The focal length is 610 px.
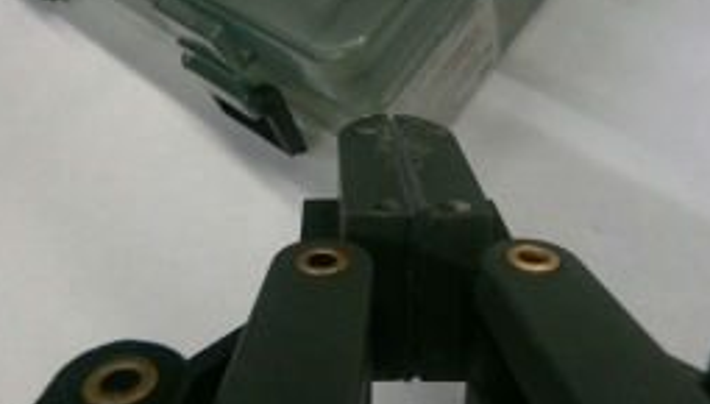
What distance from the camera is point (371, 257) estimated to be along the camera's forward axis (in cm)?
8.2

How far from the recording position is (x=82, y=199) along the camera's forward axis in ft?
0.55

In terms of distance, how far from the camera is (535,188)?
130mm

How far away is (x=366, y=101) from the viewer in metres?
0.10

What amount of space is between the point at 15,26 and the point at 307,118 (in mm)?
133

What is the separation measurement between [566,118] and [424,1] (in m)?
0.05

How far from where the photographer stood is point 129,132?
17.0 cm

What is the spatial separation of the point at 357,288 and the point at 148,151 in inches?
4.43

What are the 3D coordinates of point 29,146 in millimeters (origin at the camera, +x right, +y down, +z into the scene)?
(-99, -17, 181)

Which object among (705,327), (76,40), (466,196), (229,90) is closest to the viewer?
(466,196)

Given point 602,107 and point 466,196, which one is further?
point 602,107

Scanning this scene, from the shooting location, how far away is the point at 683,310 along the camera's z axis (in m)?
0.11

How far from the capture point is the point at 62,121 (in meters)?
0.18

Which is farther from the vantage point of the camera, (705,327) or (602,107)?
(602,107)

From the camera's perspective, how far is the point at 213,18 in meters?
0.12

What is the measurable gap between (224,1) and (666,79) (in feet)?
0.31

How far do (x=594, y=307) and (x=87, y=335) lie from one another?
125mm

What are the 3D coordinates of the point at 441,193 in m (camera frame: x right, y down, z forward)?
(0.012, -0.001, 0.084)

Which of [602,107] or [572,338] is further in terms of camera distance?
[602,107]

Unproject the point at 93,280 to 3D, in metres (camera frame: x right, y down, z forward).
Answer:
(-0.067, 0.020, 0.155)

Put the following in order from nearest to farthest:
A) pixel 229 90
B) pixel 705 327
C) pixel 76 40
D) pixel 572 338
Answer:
pixel 572 338 → pixel 705 327 → pixel 229 90 → pixel 76 40

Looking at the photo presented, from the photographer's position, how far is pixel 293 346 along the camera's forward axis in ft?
0.20
